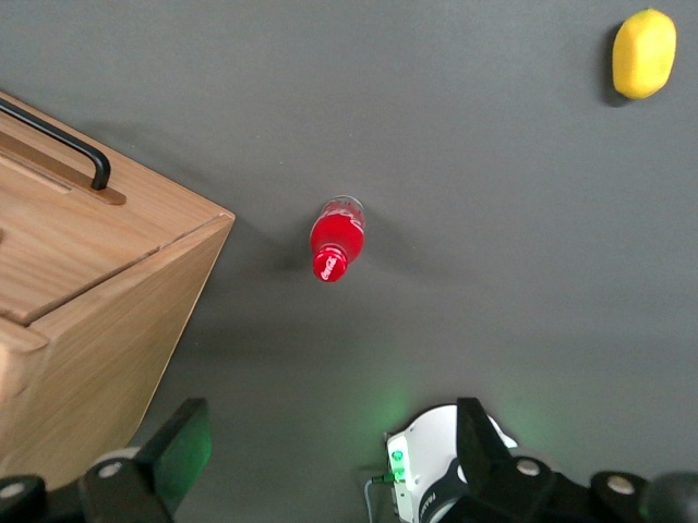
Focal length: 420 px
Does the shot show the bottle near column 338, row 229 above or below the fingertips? above
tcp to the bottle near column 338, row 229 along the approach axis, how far about 238 mm
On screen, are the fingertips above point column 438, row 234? no
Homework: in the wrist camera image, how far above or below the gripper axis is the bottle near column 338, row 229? up 53 mm
